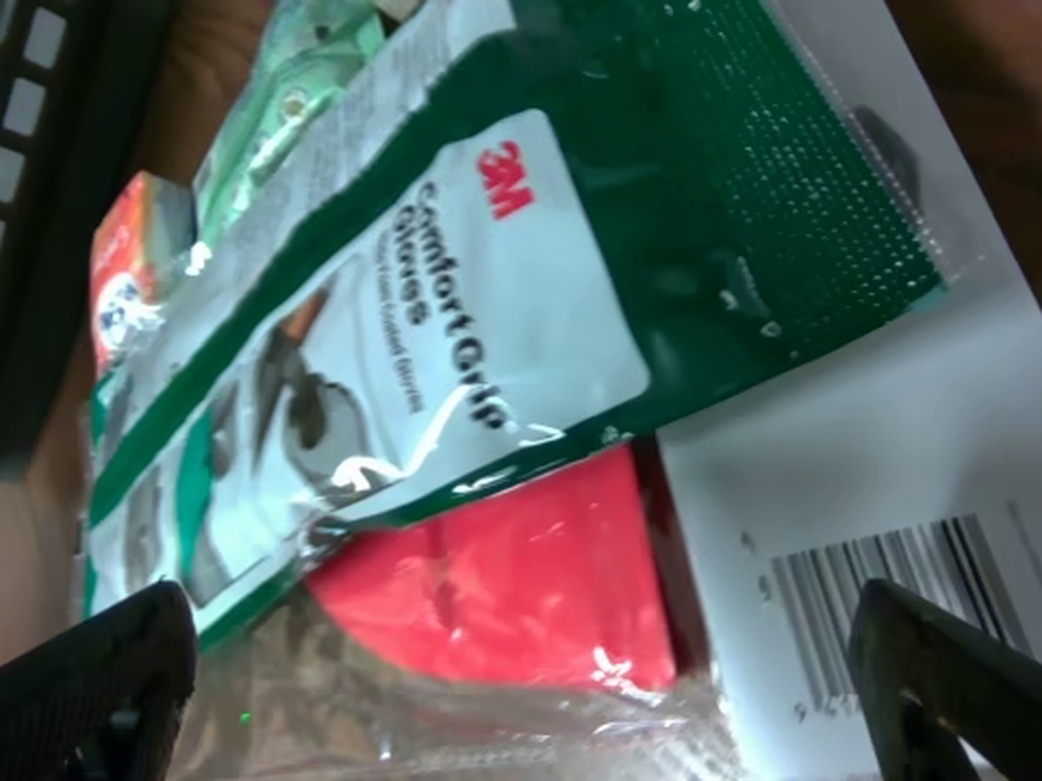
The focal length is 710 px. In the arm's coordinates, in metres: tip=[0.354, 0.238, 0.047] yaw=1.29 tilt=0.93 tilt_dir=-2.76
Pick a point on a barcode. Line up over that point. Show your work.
Barcode: at (934, 556)
Going straight down, the gripper lands at: (681, 626)
Gap right in the image: about 0.041 m
Gap up in the image: about 0.012 m
Image right, in the arm's axes = (cos(yaw), sin(yaw)) = (cos(1.29), sin(1.29)) = (0.277, 0.961)
Image up, in the arm's axes = (-sin(yaw), cos(yaw)) = (-0.961, 0.277)
Move = gap right * image right + gap up * image up = 0.041 * (0.277, 0.961) + 0.012 * (-0.961, 0.277) = (0.000, 0.043) m
Goal = tip + move = (0.354, 0.238) + (0.000, 0.043) = (0.354, 0.281) m
Distance to move = sqrt(0.000^2 + 0.043^2) = 0.043 m
Already lined up (within 0.02 m)? 0.043 >= 0.02, so no
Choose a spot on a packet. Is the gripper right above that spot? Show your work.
Packet: at (582, 226)
Going straight down, the gripper lands at: (681, 626)
Gap right in the image: about 0.005 m (measured in the arm's xy plane; from this camera angle, the point appears left of the landing spot)
Gap up in the image: about 0.065 m
Image right, in the arm's axes = (cos(yaw), sin(yaw)) = (cos(1.29), sin(1.29)) = (0.277, 0.961)
Image up, in the arm's axes = (-sin(yaw), cos(yaw)) = (-0.961, 0.277)
Move = gap right * image right + gap up * image up = 0.005 * (0.277, 0.961) + 0.065 * (-0.961, 0.277) = (-0.061, 0.023) m
Goal = tip + move = (0.354, 0.238) + (-0.061, 0.023) = (0.293, 0.261) m
Distance to move = sqrt((-0.061)^2 + 0.023^2) = 0.065 m
Lined up (within 0.02 m)? 0.065 >= 0.02, so no
